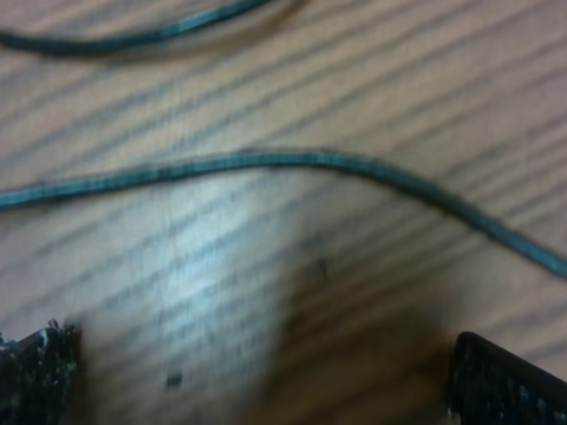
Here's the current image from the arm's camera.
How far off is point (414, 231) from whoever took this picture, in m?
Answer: 0.11 m
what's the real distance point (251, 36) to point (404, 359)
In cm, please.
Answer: 10 cm
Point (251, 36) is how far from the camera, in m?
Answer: 0.11 m
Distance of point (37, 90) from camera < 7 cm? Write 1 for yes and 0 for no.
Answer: 0
